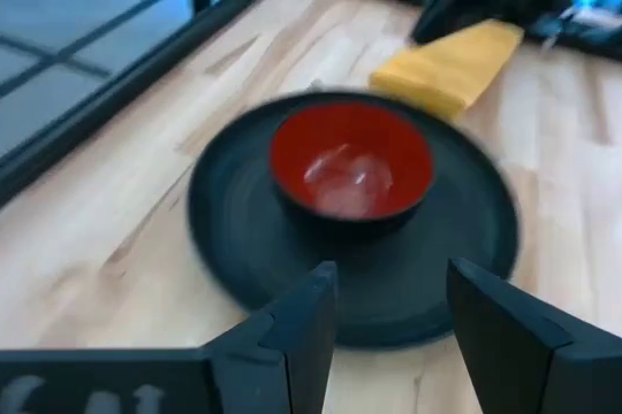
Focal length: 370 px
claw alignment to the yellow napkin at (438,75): right 8.5 cm, up 5.7 cm
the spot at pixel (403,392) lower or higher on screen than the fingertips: lower
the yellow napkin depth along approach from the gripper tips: 36.9 cm
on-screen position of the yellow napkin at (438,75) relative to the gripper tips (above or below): above
